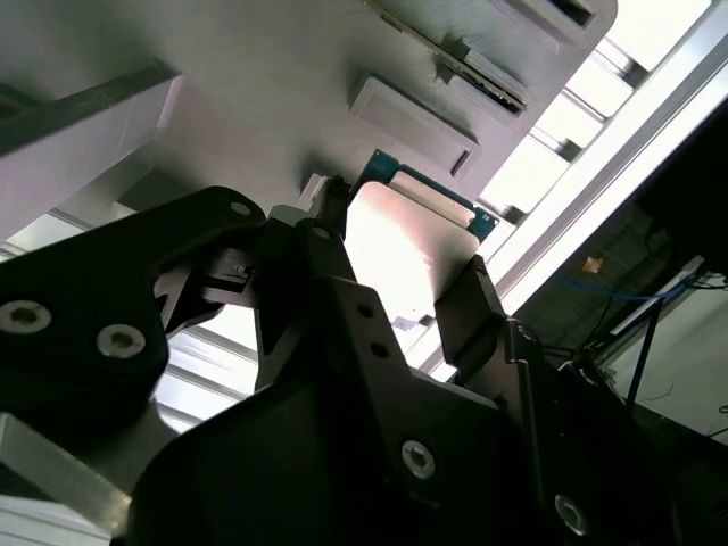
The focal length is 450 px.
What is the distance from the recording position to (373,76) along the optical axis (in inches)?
7.18

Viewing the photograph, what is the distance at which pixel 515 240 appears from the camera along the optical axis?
0.24 meters

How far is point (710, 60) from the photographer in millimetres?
190

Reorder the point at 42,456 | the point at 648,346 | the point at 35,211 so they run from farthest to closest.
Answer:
1. the point at 648,346
2. the point at 35,211
3. the point at 42,456

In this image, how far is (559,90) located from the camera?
19.0 centimetres

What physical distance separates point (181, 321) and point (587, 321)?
4.575 feet

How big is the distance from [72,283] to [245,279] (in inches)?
1.65

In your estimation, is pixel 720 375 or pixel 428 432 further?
pixel 720 375

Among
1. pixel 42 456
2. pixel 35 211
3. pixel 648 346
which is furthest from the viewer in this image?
pixel 648 346

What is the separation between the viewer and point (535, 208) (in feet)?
0.74

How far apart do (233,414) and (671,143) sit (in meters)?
0.23

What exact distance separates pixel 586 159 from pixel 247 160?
0.16 m

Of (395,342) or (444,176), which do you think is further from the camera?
(444,176)

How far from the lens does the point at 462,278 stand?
0.15 metres

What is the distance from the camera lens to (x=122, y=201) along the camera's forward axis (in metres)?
0.18

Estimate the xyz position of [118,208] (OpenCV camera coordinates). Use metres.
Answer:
(-0.098, -0.025, 0.179)

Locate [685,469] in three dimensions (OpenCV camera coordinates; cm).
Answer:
(110.6, 68.3, 152.6)

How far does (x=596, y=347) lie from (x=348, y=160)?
1250 mm

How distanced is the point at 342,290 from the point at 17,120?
98 mm

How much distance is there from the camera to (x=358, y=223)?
0.455ft

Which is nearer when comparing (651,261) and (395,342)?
(395,342)

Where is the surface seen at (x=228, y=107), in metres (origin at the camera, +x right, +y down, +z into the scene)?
(-0.059, -0.071, 0.196)

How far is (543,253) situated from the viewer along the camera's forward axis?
0.790ft
